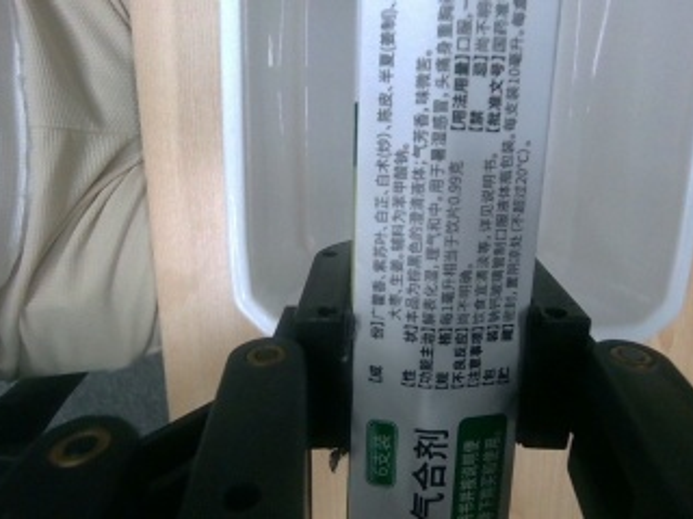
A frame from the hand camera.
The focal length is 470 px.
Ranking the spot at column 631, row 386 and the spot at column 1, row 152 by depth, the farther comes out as the spot at column 1, row 152.
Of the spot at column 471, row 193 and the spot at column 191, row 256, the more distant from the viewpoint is the spot at column 191, row 256.
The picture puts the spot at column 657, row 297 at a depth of 18.6 centimeters.
